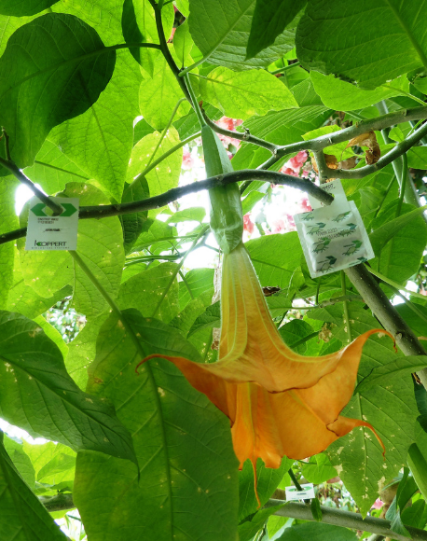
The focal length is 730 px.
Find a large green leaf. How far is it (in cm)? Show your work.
Pixel: (371, 409)
Edge pixels: (362, 304), (367, 511)
Size in pixels = sqrt((367 - 362)^2 + (511 - 304)^2) = 207 px
Physical size: about 23.1 cm
Depth = focal length * physical size / size in pixels = 730 * 23.1 / 207 = 81.5 cm
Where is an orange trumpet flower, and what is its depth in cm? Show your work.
Pixel: (272, 378)
Edge pixels: (224, 256), (321, 450)
Size in pixels = sqrt((321 - 224)^2 + (450 - 256)^2) = 217 px
Physical size: about 19.0 cm
Depth = focal length * physical size / size in pixels = 730 * 19.0 / 217 = 63.9 cm
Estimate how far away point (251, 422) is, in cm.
65.0
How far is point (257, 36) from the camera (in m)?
0.586
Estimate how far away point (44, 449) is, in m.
1.179
